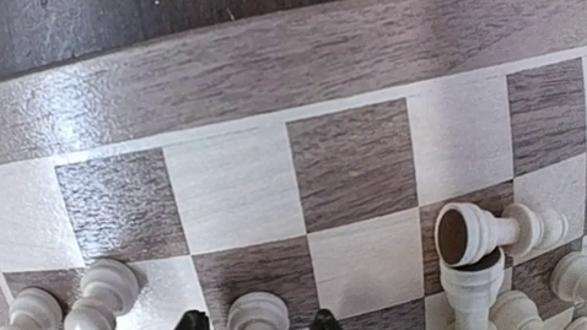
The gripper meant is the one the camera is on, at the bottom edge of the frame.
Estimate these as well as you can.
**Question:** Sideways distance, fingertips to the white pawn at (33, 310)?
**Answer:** Left by 0.063 metres

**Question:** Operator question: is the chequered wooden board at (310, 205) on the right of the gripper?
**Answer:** Yes

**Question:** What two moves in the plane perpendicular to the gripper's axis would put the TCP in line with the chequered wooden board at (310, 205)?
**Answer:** Right by 0.013 metres; up by 0.023 metres

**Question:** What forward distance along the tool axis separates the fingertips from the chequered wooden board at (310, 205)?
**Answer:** 0.020 metres

